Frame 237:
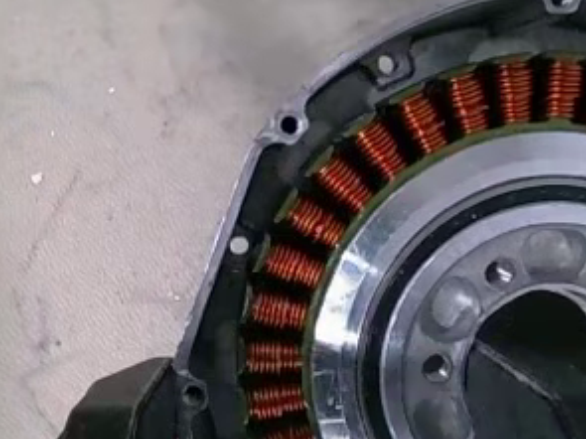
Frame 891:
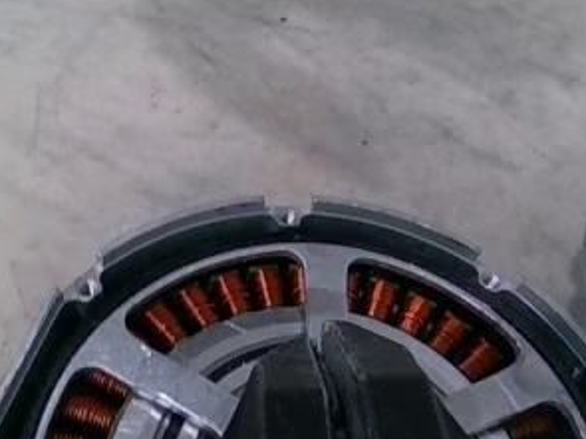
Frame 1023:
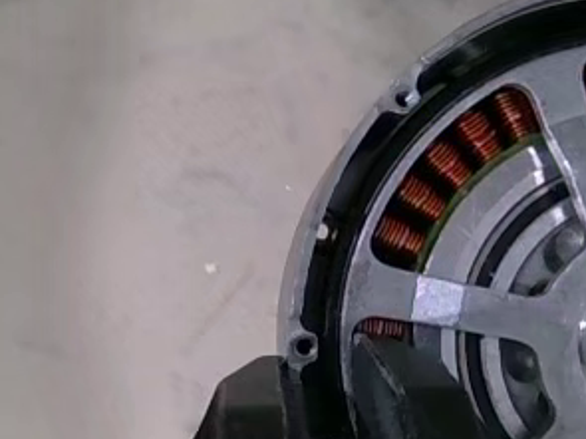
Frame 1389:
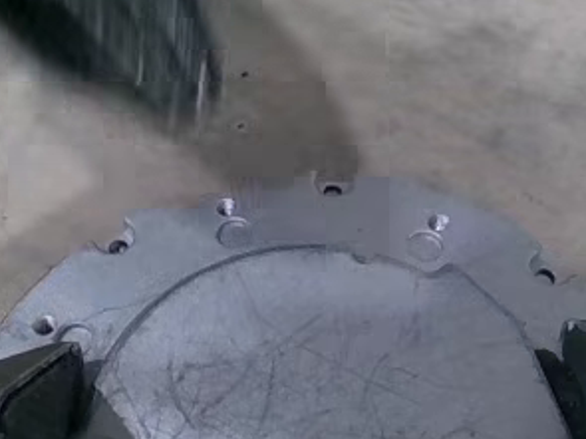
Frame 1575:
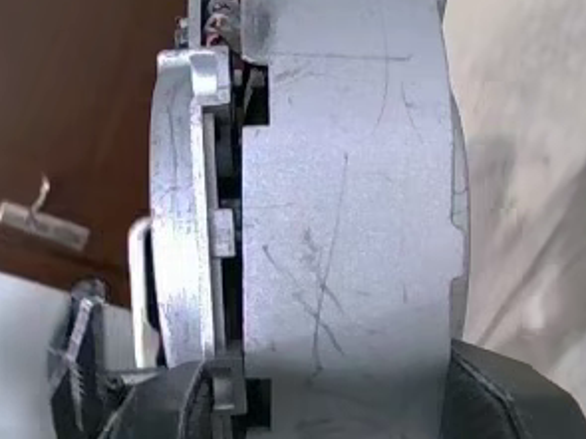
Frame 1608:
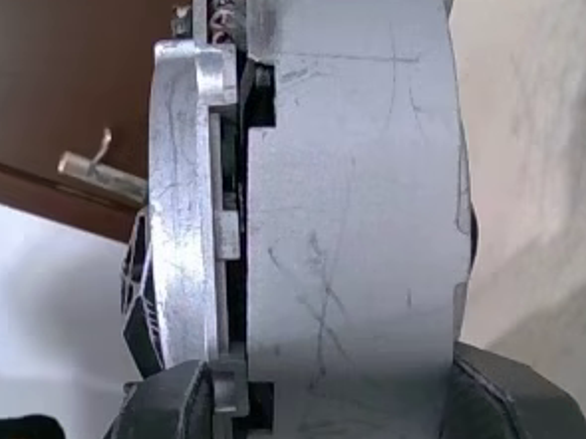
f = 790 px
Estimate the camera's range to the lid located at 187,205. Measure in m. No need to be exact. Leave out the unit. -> 0.10
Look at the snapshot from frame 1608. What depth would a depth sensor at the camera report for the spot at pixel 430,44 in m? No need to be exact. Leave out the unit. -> 0.10
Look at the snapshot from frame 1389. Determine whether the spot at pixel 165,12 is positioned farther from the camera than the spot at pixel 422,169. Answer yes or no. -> no
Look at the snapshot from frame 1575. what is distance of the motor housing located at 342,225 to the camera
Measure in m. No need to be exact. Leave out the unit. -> 0.09
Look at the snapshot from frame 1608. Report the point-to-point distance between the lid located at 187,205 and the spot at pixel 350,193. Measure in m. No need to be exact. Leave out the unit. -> 0.02
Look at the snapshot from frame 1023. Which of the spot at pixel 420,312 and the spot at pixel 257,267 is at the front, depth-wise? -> spot at pixel 420,312
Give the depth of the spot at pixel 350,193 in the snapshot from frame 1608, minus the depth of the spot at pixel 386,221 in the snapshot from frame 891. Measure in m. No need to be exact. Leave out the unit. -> -0.04
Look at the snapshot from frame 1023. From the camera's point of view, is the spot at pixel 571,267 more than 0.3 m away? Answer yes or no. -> no
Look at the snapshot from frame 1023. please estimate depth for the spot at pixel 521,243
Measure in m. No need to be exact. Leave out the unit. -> 0.11
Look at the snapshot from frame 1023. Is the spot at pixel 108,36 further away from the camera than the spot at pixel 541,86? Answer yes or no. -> yes
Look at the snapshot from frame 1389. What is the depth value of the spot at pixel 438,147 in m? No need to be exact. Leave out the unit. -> 0.17
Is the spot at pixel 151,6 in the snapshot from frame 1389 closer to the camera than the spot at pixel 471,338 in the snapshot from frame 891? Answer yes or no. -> yes
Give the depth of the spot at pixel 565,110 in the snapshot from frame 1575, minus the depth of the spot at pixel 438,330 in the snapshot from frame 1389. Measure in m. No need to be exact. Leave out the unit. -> 0.23
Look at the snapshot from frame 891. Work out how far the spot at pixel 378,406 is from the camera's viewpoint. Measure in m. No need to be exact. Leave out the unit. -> 0.07
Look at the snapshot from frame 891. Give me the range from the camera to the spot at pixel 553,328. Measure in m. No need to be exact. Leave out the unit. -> 0.12
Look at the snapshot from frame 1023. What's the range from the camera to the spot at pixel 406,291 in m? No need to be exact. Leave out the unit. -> 0.11
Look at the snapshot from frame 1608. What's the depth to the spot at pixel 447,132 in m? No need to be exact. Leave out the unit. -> 0.10
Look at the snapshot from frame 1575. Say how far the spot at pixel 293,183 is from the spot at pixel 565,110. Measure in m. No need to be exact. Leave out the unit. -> 0.27
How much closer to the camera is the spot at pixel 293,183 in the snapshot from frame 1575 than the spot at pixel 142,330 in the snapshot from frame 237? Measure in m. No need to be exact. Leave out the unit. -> 0.04
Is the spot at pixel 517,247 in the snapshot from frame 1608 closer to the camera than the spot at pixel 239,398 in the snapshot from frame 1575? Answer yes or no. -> no
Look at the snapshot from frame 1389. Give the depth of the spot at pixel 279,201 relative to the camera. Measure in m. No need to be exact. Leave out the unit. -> 0.12
